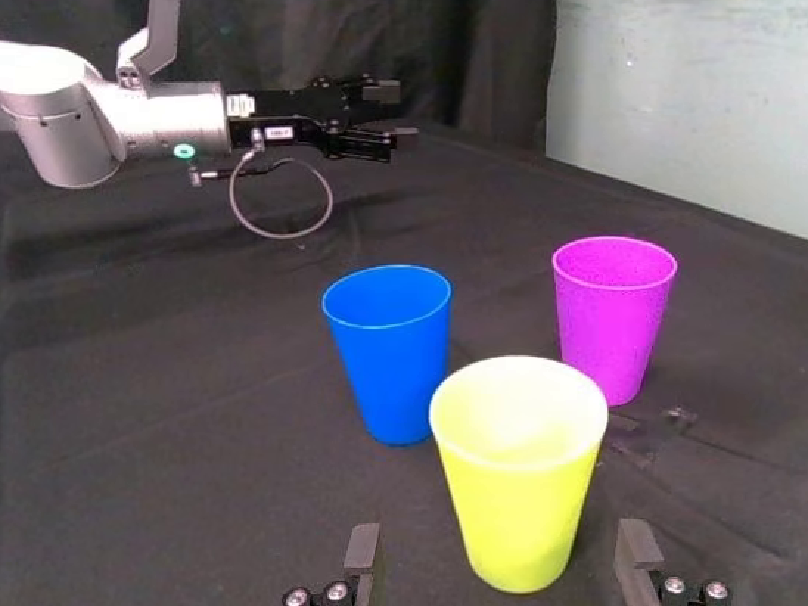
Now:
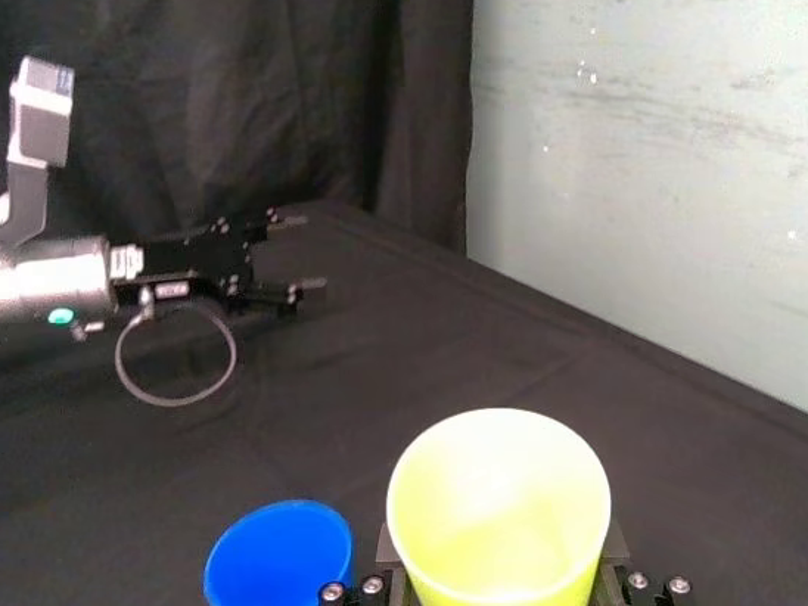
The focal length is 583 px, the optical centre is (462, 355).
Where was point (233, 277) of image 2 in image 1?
[334, 121]
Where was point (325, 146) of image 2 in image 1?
[410, 61]
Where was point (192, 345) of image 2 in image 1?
[290, 217]
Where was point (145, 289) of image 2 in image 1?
[256, 129]
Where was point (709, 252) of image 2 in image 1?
[799, 154]
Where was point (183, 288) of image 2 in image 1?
[289, 131]
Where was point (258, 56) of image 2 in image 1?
out of view
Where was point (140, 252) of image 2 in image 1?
[252, 99]
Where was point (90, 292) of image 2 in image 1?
[211, 131]
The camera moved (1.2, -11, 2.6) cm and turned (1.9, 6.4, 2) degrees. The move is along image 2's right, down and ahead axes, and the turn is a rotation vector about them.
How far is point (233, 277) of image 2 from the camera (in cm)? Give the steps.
In image 1: (334, 121)
Lens distortion: small
Without the rotation = (334, 121) rotated by (-1.9, -6.4, -2) degrees = (258, 142)
Parallax in y = 142 - 277 = -135 px
Pixels from centre = 142 - 355 = -213 px
Depth = (focal length * move down - pixels from centre * move ahead) / parallax = (583 * (-11) - (-213) * 2.6) / (-135) = (-6413 - (-553.8)) / (-135) = -5859.2 / (-135) = 43.4 cm
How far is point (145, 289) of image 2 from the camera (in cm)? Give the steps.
In image 1: (256, 129)
Lens distortion: small
Without the rotation = (256, 129) rotated by (-1.9, -6.4, -2) degrees = (175, 149)
Parallax in y = 149 - 289 = -140 px
Pixels from centre = 149 - 355 = -206 px
Depth = (focal length * move down - pixels from centre * move ahead) / parallax = (583 * (-11) - (-206) * 2.6) / (-140) = (-6413 - (-535.6)) / (-140) = -5877.4 / (-140) = 42.0 cm
